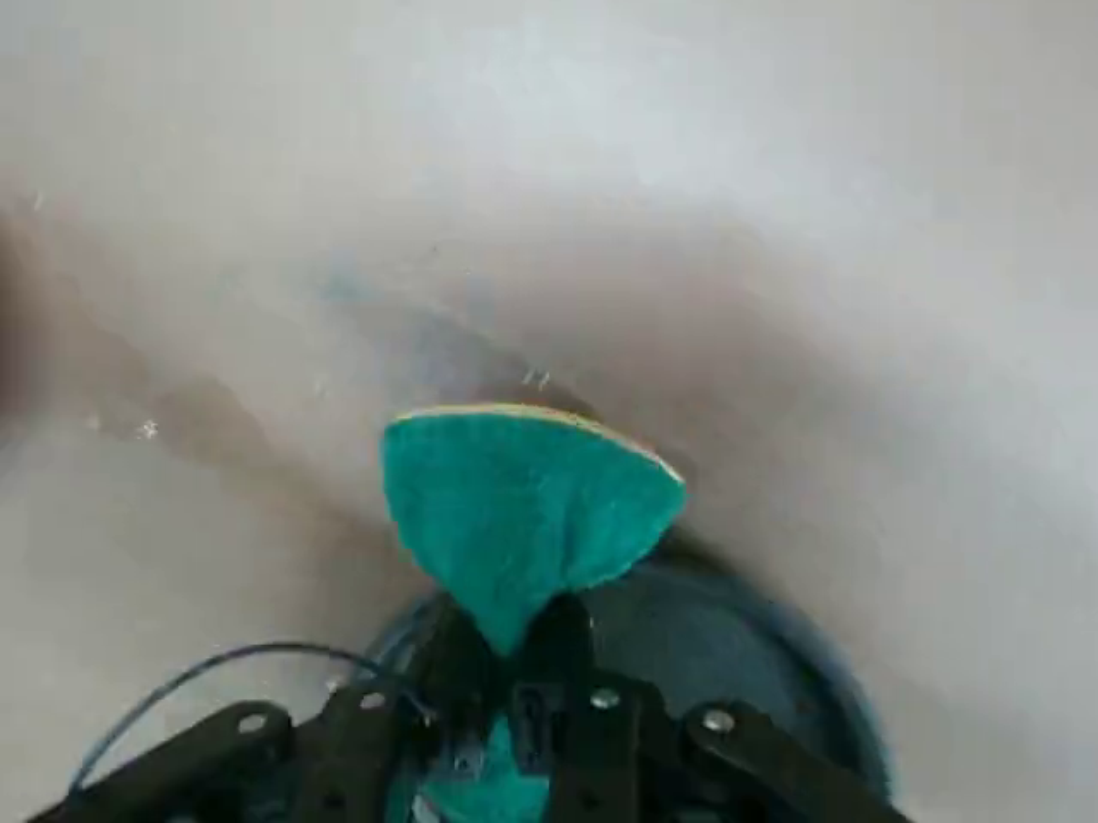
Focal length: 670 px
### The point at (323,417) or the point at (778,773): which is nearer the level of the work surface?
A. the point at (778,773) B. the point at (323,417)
B.

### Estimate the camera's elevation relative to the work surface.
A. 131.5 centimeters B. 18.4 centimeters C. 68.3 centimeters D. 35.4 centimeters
B.

